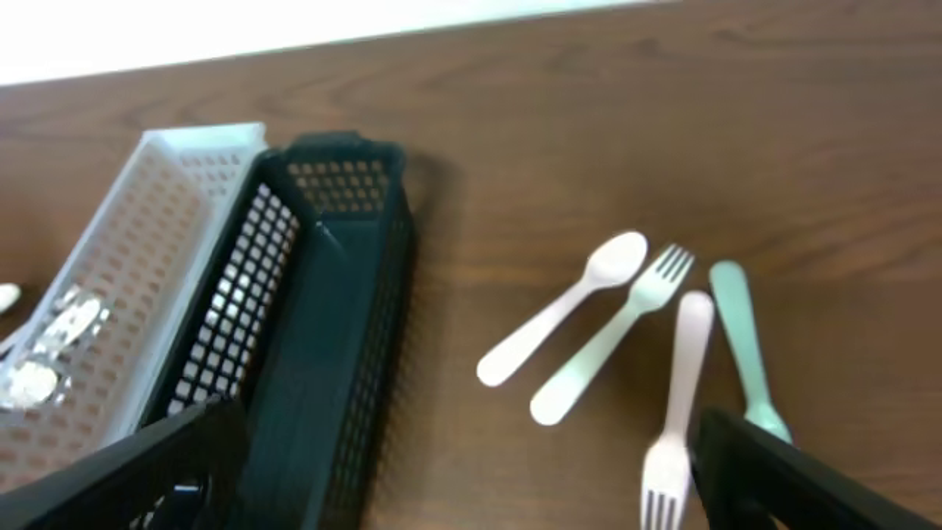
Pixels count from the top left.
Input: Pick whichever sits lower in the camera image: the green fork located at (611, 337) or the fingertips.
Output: The fingertips are lower in the camera image.
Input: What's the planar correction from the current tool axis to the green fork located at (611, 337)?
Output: It's 0.100 metres to the right and 0.115 metres down.
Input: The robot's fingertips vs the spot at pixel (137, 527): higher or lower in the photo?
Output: In the photo, the robot's fingertips appear higher than the spot at pixel (137, 527).
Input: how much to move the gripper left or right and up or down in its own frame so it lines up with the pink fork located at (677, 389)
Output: The sideways and vertical offset from the gripper's axis to the pink fork located at (677, 389) is 0.136 metres to the right and 0.132 metres down.
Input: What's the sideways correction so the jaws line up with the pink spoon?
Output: About 0.072 metres to the right.
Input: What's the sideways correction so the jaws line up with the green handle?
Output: About 0.180 metres to the right.
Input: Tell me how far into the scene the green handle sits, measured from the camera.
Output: 0.311 metres from the camera.
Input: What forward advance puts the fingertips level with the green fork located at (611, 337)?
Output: 0.211 metres ahead.
